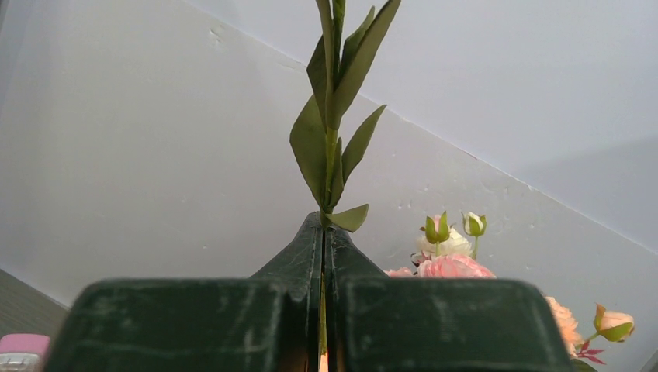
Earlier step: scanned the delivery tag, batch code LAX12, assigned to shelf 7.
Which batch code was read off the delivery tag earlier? The batch code was LAX12.
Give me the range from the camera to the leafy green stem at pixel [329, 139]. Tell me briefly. Depth: 0.117 m.
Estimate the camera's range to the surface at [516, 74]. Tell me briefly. I'd estimate 0.468 m.
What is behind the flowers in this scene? There is a plain, pale wall with a few scuff marks behind them.
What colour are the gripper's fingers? The gripper's fingers are black.
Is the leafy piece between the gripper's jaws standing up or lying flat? Standing upright
